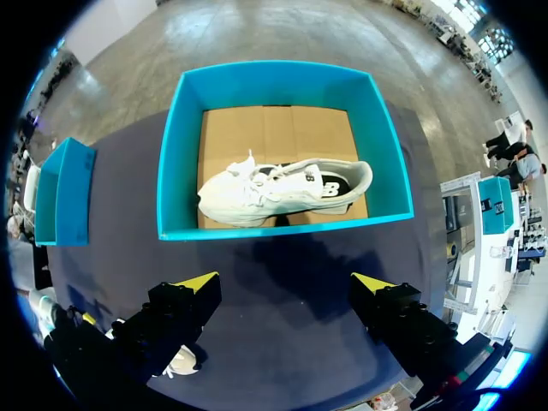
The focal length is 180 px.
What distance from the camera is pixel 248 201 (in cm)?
26.0

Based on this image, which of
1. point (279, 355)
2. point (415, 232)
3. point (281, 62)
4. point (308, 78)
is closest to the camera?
point (281, 62)

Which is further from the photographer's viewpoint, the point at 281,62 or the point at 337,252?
the point at 337,252

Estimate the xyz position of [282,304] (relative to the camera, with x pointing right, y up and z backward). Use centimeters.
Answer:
(-0.8, -18.9, -32.8)

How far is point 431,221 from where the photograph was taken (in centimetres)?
39.8

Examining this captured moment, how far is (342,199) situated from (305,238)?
0.12 meters

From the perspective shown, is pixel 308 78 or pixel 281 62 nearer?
pixel 281 62

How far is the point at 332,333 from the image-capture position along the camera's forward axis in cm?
33.1

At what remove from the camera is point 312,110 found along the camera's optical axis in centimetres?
37.9

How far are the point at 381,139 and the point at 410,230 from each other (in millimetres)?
253

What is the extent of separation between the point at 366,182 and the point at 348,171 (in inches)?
2.00

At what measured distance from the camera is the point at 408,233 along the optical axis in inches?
14.94

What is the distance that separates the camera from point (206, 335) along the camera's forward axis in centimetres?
30.0

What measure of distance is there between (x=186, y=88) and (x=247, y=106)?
0.16m

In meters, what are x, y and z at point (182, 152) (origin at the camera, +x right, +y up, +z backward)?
(-0.178, 0.100, -0.264)

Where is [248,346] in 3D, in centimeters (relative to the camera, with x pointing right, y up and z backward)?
(-8.2, -29.8, -30.7)

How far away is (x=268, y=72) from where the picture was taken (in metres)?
0.26

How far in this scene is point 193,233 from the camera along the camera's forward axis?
0.674 ft

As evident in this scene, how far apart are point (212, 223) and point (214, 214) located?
0.203 ft

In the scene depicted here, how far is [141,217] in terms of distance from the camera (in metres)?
0.31

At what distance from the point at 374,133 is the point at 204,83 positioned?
34.9 centimetres

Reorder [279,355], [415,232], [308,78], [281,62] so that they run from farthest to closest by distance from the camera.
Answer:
1. [415,232]
2. [279,355]
3. [308,78]
4. [281,62]

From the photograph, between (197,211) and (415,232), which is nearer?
(197,211)
